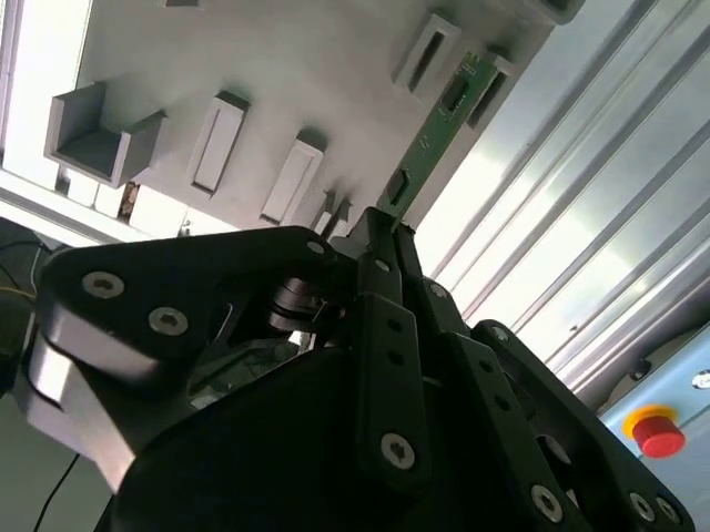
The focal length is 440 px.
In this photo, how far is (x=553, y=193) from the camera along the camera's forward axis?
0.273m

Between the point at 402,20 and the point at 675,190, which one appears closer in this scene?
the point at 402,20

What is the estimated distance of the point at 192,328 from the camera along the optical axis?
0.237ft

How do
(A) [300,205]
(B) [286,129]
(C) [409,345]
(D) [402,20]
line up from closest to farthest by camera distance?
(C) [409,345]
(D) [402,20]
(B) [286,129]
(A) [300,205]

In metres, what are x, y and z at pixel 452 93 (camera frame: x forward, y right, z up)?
(0.153, 0.035, 0.060)

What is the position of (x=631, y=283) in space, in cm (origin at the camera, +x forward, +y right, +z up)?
(30.5, 19.5, -1.4)

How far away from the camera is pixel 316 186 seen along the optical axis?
264mm

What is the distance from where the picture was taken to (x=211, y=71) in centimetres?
23.2

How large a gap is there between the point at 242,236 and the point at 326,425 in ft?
0.163

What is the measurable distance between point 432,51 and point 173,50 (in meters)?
0.133

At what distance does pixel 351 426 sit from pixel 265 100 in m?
0.212

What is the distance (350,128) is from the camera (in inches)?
9.66

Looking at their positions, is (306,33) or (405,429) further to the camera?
(306,33)

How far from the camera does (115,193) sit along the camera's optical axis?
0.917ft

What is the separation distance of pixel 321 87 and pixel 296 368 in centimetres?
19.2

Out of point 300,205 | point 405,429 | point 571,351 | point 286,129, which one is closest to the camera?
point 405,429

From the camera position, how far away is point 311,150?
24.1 cm

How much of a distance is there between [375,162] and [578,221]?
0.454 feet

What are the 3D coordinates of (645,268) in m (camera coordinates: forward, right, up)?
(0.299, 0.200, -0.004)

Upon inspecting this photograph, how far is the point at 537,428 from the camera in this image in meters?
0.102

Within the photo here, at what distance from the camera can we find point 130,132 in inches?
8.44

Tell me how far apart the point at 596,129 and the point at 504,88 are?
0.078 m
